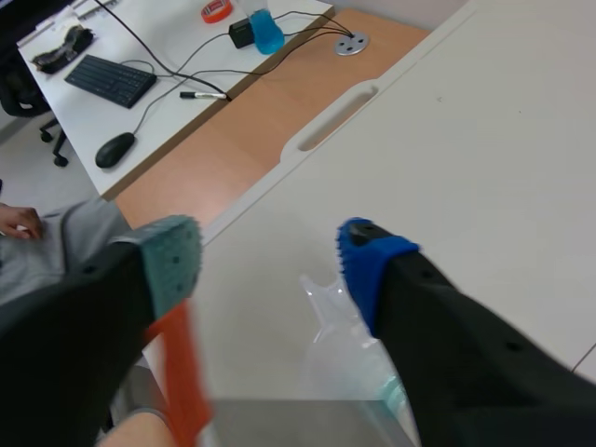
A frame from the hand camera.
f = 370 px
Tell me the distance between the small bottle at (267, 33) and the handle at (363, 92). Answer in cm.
about 56.4 centimetres
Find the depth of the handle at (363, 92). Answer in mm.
about 380 millimetres
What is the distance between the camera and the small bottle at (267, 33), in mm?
about 835 millimetres
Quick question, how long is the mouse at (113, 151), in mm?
about 106 millimetres
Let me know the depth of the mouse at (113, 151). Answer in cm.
about 81.7 centimetres
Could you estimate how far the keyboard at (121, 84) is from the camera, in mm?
about 988 millimetres
